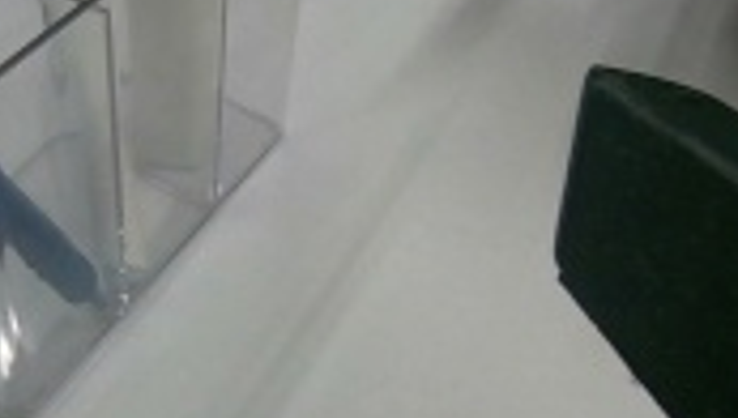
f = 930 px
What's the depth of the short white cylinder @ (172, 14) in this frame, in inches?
Along the camera's viewing axis, the short white cylinder @ (172, 14) is 7.4in out.

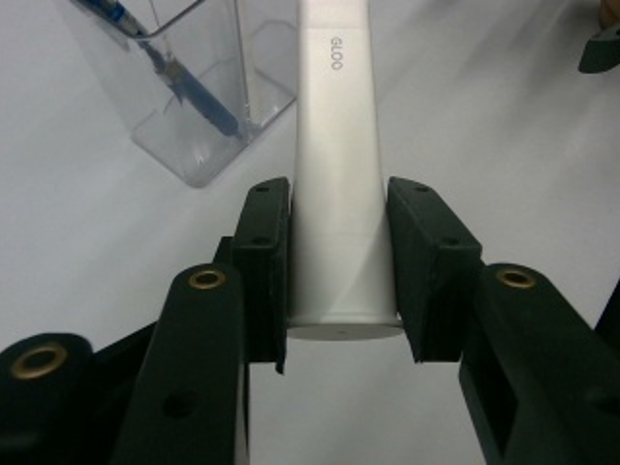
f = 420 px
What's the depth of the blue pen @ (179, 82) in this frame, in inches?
Along the camera's viewing axis, the blue pen @ (179, 82) is 6.4in out.

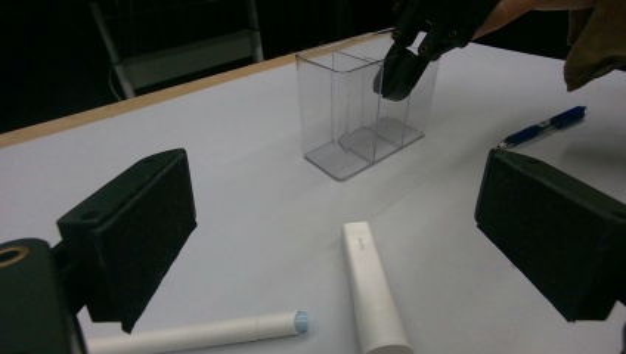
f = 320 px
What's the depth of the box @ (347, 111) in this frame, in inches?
Along the camera's viewing axis, the box @ (347, 111) is 10.0in out.

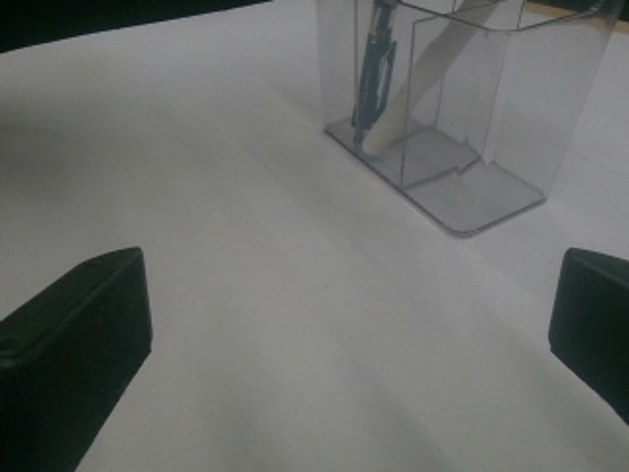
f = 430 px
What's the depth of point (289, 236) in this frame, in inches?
Along the camera's viewing axis, point (289, 236) is 7.7in out.

